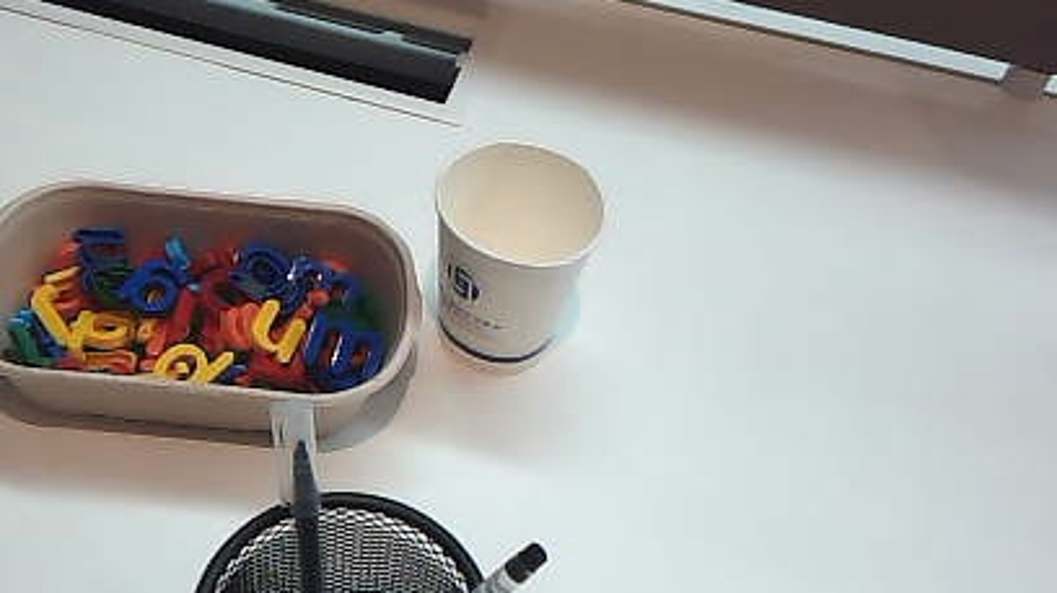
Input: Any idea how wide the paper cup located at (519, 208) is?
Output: Best guess: 61 mm.
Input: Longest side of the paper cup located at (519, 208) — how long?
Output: I'd put the paper cup located at (519, 208) at 95 mm.
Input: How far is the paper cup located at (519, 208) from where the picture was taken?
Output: It's 507 mm away.
